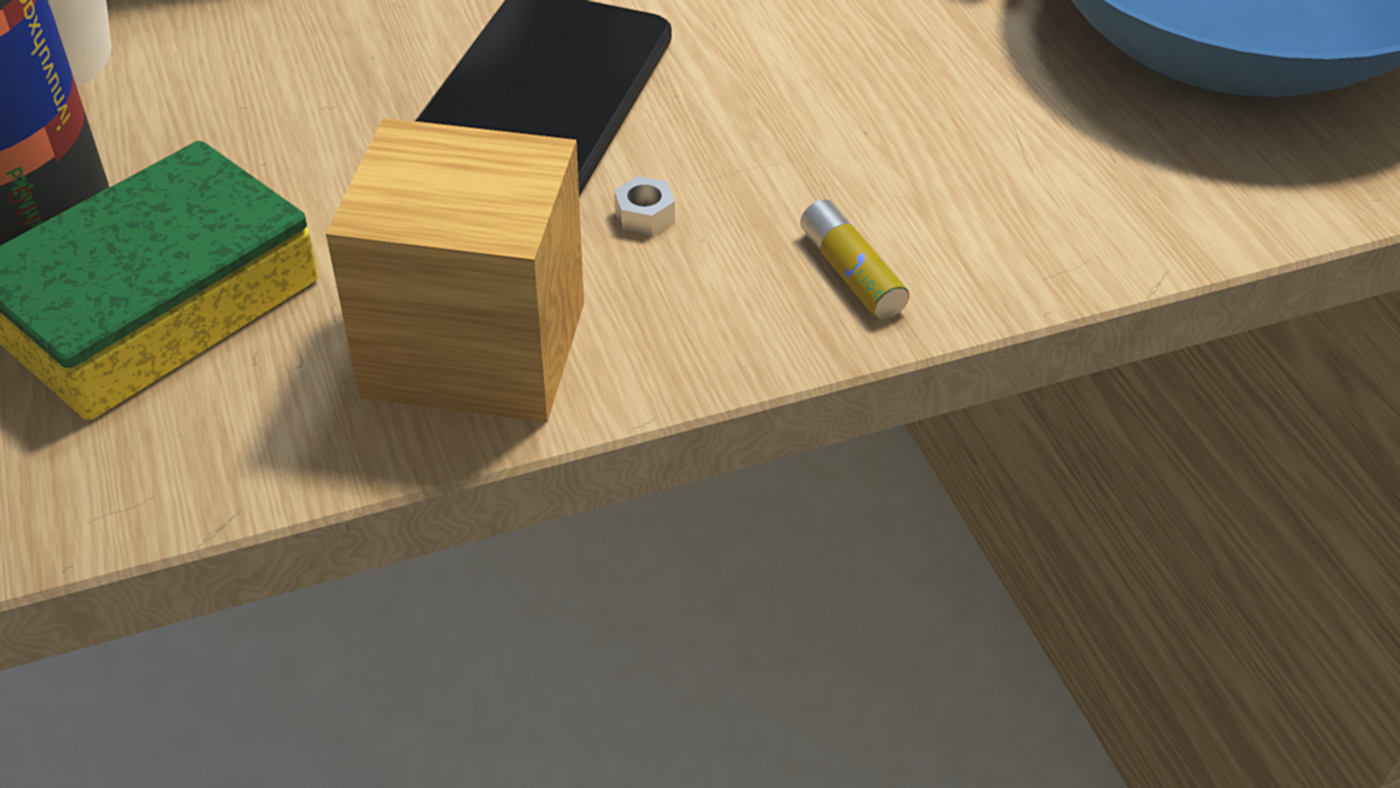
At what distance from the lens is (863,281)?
52.1 centimetres

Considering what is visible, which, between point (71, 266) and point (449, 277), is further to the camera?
point (71, 266)

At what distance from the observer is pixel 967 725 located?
1.30 metres

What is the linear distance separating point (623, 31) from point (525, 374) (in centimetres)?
20.3

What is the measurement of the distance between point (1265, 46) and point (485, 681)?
89.1 centimetres

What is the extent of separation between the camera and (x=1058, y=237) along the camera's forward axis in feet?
1.82

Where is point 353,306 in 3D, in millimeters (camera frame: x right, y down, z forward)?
(-103, -26, 467)

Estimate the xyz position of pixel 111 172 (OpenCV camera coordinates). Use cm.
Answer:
(-21.4, -8.1, 57.2)

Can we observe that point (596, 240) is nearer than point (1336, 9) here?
Yes

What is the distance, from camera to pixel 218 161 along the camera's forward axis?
1.738 ft

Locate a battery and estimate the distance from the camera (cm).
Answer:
[854, 259], 52.6 cm

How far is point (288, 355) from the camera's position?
510mm

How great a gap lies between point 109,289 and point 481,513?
134 millimetres

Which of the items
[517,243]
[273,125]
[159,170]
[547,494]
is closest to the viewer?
[517,243]

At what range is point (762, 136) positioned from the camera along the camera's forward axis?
23.33 inches

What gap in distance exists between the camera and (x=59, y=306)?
0.48 meters

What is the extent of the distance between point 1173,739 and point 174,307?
0.91 m

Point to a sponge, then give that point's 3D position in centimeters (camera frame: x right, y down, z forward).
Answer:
[148, 276], at (-17.2, -3.7, 49.0)

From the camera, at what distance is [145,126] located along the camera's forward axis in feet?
1.94
